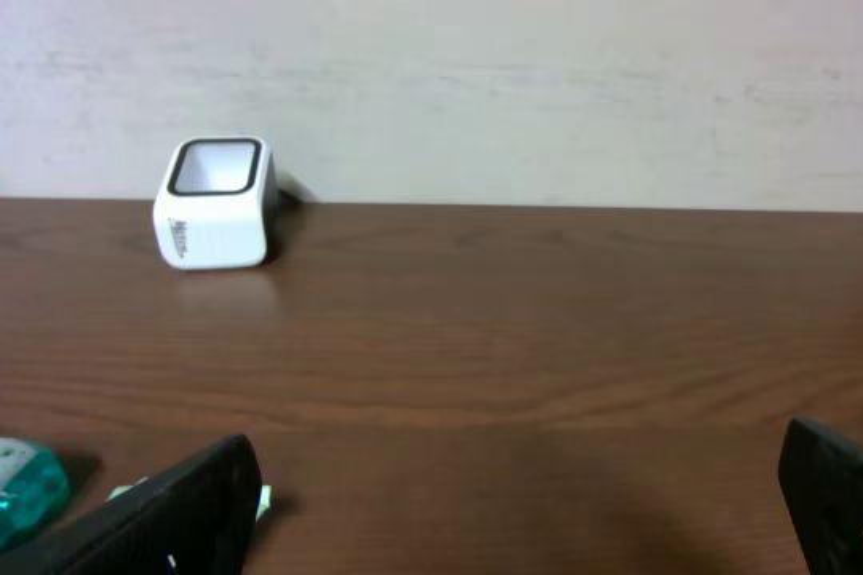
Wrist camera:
**The teal bottle at (34, 478) is on the left or the right of the end effector?**
left

**Determine the axial distance between the fingertips and the teal bottle at (34, 478).**
approximately 10.9 cm

**In the gripper's own frame, what's the up/down move from the current aim to the teal bottle at (34, 478)?**
11.2 cm down

